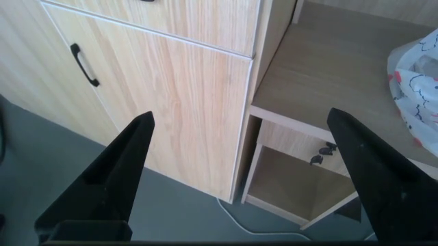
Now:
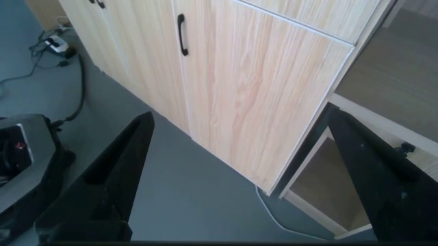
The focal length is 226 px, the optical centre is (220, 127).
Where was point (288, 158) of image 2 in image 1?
[234, 170]
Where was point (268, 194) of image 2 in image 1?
[230, 202]
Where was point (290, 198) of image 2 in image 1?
[252, 201]
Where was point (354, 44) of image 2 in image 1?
[251, 57]
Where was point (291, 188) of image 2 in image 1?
[249, 193]
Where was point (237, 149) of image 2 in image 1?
[184, 168]
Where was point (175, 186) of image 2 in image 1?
[132, 218]
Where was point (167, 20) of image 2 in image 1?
[63, 52]
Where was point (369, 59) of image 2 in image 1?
[283, 59]
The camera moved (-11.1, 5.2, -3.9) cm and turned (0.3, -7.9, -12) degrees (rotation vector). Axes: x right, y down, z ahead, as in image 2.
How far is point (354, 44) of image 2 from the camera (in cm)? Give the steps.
Same point in image 1: (251, 57)
Lens distortion: small
Without the rotation = (251, 57) rotated by (-0.3, 7.9, 12) degrees = (298, 68)
Shift in x = 298 - 354 = -56 px
Pixels from centre = 298 - 220 = 78 px
Depth = (focal length * move right - pixels from centre * move ahead) / shift = (226 * (-11.1) - 78 * (-3.9)) / (-56) = (-2508.6 - (-304.2)) / (-56) = -2204.4 / (-56) = 39.4 cm
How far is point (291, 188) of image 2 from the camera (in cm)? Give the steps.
Same point in image 1: (249, 193)
Lens distortion: small
Without the rotation = (249, 193) rotated by (-0.3, 7.9, 12) degrees = (266, 204)
Shift in x = 266 - 291 = -25 px
Pixels from centre = 266 - 220 = 46 px
Depth = (focal length * move right - pixels from centre * move ahead) / shift = (226 * (-11.1) - 46 * (-3.9)) / (-25) = (-2508.6 - (-179.4)) / (-25) = -2329.2 / (-25) = 93.2 cm
